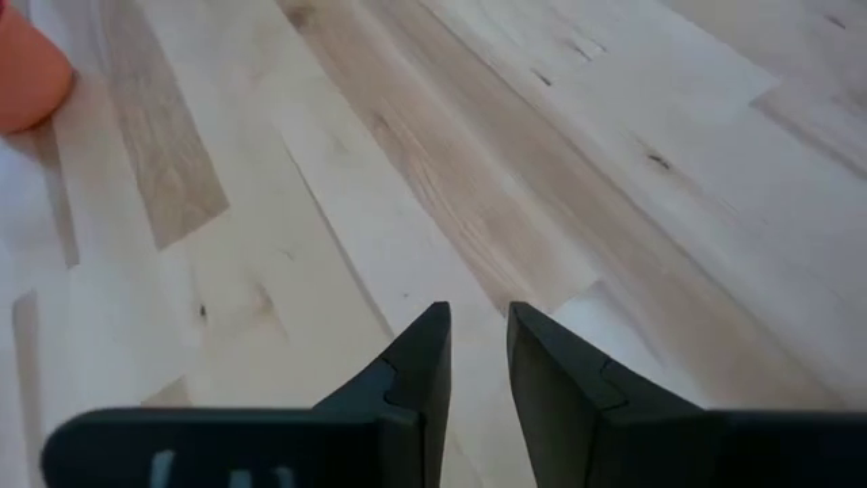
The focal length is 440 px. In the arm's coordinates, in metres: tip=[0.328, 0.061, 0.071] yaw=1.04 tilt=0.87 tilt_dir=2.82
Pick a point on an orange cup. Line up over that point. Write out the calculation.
Orange cup: pixel (34, 63)
Going straight down, the gripper lands at: (513, 382)
Gap right in the image ≈ -0.295 m
Gap up in the image ≈ 0.208 m
Image right, in the arm's axes = (cos(yaw), sin(yaw)) = (cos(1.04), sin(1.04)) = (0.506, 0.862)
Image up, in the arm's axes = (-sin(yaw), cos(yaw)) = (-0.862, 0.506)
Move = gap right · image right + gap up · image up = -0.295 · (0.506, 0.862) + 0.208 · (-0.862, 0.506) = (-0.329, -0.149) m
Target = tip + move = (0.328, 0.061) + (-0.329, -0.149) = (-0.001, -0.088) m
Distance to move = √((-0.329)² + (-0.149)²) = 0.361 m
Lined up before moving (within 0.02 m)? 0.361 ≥ 0.02, so no
